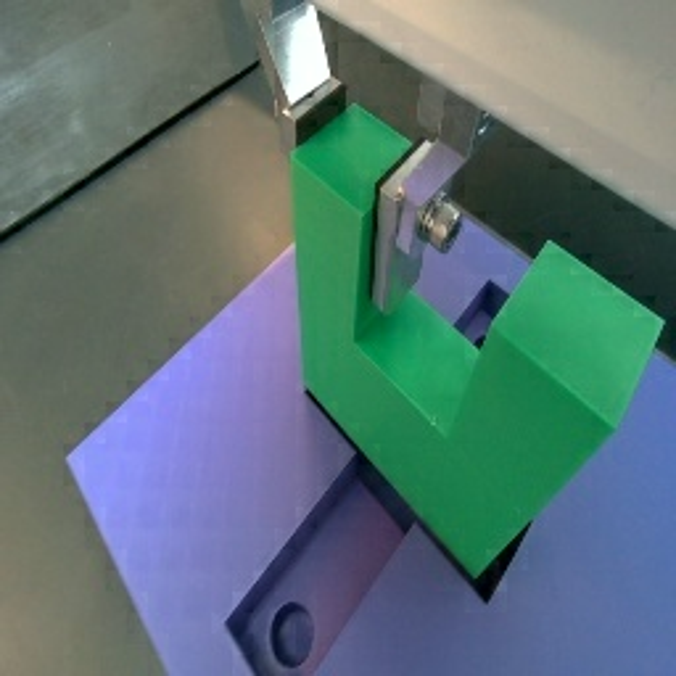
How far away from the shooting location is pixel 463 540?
0.532ft

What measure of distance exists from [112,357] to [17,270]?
120 millimetres

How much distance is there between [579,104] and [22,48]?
444 millimetres

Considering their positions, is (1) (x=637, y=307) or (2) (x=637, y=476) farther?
(2) (x=637, y=476)

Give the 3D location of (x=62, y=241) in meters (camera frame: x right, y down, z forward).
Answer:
(-0.223, -0.060, 0.339)

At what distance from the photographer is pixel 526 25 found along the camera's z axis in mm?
61

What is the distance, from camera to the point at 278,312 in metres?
0.225

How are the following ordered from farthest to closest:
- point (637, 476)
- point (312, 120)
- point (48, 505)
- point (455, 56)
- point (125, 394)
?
1. point (125, 394)
2. point (48, 505)
3. point (637, 476)
4. point (312, 120)
5. point (455, 56)

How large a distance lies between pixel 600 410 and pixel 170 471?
167 mm

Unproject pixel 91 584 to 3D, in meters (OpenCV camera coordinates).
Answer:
(-0.128, 0.099, 0.217)

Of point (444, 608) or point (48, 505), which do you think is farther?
point (48, 505)

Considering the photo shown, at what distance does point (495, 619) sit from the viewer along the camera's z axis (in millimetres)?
154

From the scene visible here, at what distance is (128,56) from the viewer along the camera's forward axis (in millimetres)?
385

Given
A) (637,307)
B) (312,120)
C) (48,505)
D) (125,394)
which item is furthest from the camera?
(125,394)

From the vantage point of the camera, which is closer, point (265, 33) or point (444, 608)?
point (265, 33)

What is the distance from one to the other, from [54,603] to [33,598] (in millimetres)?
13

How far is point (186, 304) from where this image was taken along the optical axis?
11.82 inches

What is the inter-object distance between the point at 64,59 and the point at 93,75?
2.3 centimetres

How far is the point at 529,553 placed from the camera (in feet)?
0.537

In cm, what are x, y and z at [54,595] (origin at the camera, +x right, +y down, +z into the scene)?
(-14.6, 10.3, 21.6)

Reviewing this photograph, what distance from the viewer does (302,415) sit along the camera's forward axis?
0.645 ft

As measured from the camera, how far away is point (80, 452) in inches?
7.61

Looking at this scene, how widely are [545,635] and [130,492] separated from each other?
17.5 centimetres
